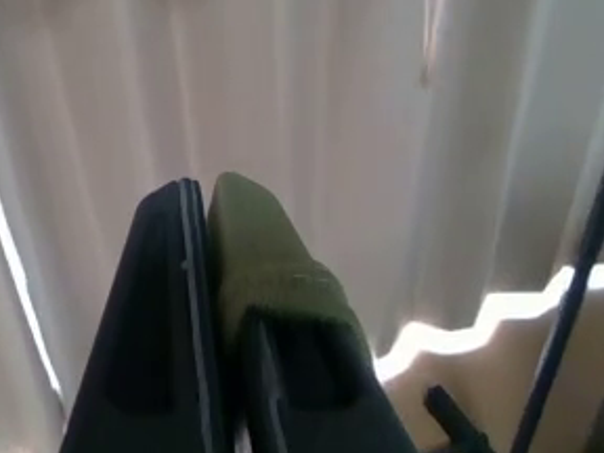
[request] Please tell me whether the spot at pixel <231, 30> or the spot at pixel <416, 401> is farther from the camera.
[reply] the spot at pixel <416, 401>
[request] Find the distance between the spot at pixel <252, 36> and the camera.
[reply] approximately 839 millimetres
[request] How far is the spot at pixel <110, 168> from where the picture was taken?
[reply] approximately 852 millimetres
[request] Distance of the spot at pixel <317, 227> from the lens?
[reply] approximately 1087 millimetres
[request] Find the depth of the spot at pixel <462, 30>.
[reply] approximately 996 millimetres
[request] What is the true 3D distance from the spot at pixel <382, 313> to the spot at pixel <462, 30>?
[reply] approximately 511 millimetres
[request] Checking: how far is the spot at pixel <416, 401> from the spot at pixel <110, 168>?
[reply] approximately 755 millimetres
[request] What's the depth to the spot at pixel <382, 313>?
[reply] approximately 1275 millimetres
